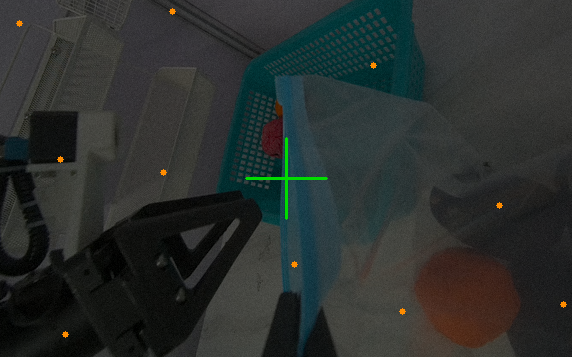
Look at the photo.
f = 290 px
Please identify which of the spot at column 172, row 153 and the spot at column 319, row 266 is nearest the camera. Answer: The spot at column 319, row 266.
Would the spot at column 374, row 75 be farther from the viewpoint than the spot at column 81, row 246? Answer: Yes.
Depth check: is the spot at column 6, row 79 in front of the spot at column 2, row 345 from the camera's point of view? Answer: No.
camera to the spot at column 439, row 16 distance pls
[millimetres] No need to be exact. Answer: Roughly 346 millimeters.
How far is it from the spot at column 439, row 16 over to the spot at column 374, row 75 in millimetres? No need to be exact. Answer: Roughly 108 millimeters.
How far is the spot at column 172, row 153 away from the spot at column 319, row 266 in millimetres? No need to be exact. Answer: Roughly 460 millimeters.
